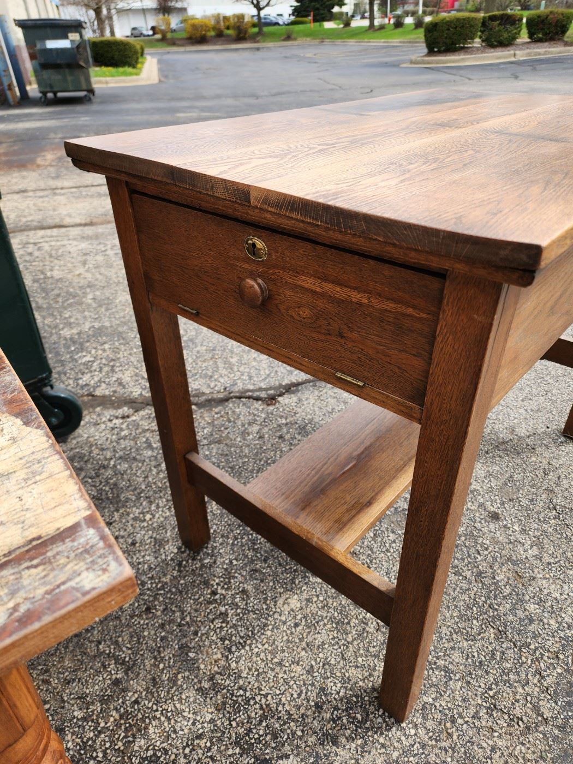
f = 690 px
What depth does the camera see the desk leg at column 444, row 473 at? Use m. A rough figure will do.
Roughly 0.99 meters from the viewpoint.

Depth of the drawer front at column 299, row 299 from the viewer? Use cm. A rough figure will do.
Roughly 100 centimeters from the viewpoint.

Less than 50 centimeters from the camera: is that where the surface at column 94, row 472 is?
No.

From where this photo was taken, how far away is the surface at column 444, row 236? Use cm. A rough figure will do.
It's about 94 centimeters away.

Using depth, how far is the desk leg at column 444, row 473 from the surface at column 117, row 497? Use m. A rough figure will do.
I get 0.59 meters.

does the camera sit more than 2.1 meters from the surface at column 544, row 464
No.

